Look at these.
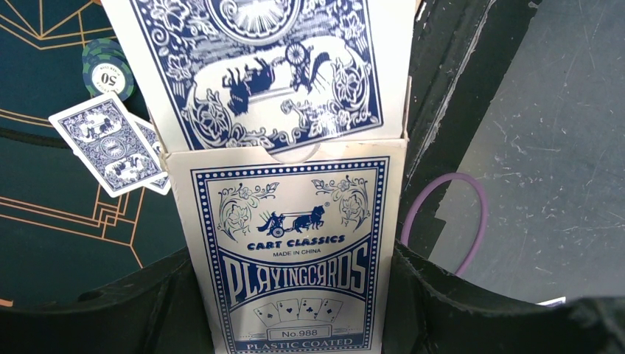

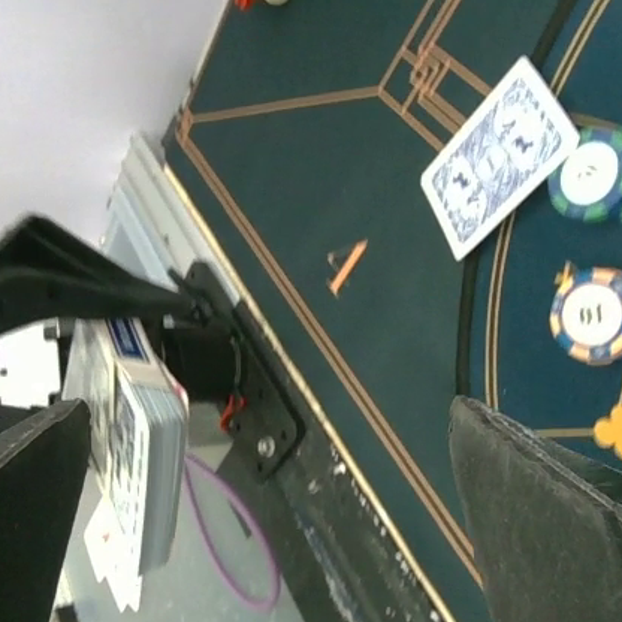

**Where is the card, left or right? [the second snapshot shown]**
Right

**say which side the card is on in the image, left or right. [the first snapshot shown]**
Left

